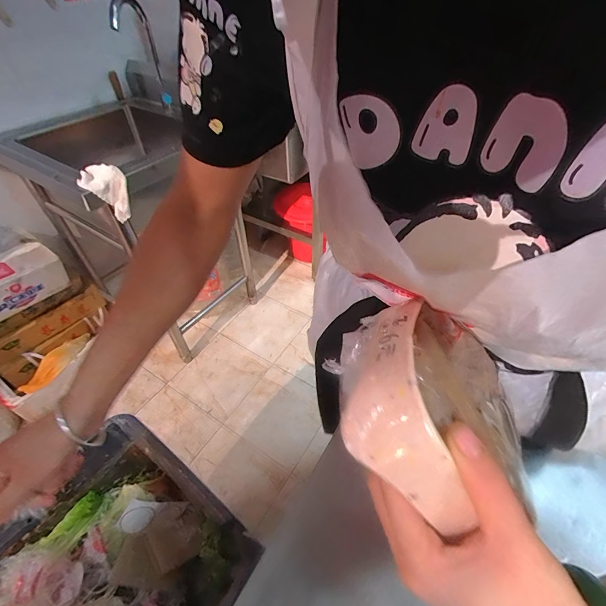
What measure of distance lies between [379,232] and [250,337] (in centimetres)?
129.9

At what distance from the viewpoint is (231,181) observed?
0.293 m

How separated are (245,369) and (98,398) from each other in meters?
1.033

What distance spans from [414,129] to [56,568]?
712 millimetres

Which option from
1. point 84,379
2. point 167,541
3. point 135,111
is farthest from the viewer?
point 135,111

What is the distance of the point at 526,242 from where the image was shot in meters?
0.154

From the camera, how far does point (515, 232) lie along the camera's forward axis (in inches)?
6.10

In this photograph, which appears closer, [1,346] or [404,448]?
[404,448]

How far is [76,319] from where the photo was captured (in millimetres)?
1200

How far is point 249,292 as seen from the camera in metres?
1.475

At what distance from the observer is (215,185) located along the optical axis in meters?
0.286

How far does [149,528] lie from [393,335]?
1.953ft

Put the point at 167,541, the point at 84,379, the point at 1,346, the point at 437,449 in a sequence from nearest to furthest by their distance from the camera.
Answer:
the point at 437,449, the point at 84,379, the point at 167,541, the point at 1,346

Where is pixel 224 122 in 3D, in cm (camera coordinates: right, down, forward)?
(-5.5, -12.6, 23.1)

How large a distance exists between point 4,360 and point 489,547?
1.351 metres

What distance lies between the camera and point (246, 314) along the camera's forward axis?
1513mm

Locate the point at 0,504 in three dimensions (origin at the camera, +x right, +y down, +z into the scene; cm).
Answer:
(-25.1, 16.7, 27.5)

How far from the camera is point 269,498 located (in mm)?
1008

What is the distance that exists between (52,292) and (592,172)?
132.9 cm

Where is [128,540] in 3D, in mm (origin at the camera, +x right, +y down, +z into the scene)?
(-287, 391, 546)

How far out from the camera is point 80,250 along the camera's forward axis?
1238mm

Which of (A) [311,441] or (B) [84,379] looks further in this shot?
(A) [311,441]

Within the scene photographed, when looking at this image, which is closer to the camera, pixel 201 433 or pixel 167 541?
pixel 167 541
